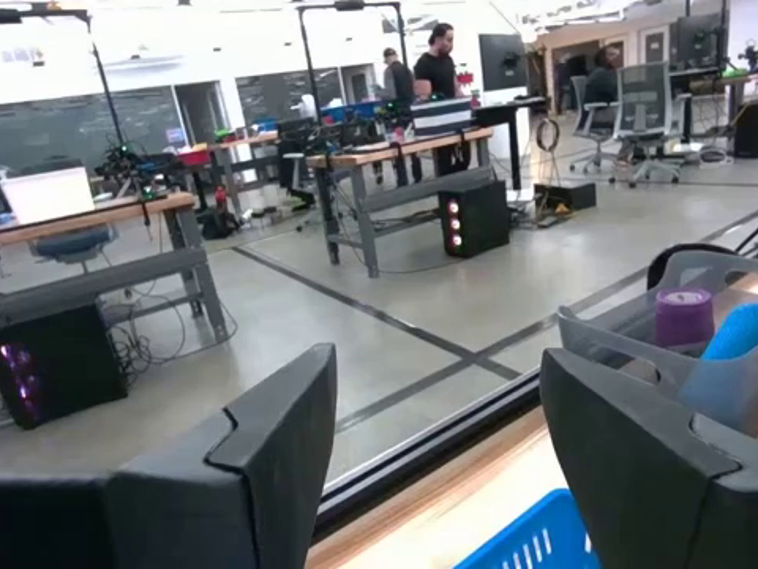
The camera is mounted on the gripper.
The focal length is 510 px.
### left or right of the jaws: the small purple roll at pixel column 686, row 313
right

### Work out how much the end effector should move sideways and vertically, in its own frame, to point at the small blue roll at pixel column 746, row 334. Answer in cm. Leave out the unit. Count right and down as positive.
(+23.4, +9.4)

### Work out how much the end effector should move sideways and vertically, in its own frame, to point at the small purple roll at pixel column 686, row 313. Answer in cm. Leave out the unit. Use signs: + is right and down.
(+23.8, +11.2)

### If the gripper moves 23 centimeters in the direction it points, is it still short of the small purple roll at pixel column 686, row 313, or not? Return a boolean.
true

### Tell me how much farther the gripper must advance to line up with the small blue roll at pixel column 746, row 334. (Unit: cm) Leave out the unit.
22.4

